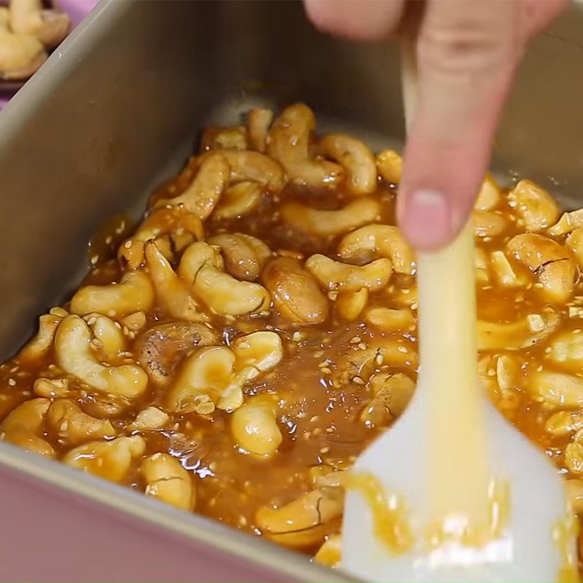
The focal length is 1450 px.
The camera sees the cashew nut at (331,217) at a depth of 38.5 centimetres.
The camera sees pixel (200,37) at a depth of 41.4 centimetres.
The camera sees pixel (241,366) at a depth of 35.1 centimetres.
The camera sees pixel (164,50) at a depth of 40.1 centimetres.
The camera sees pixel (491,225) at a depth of 38.1 centimetres.
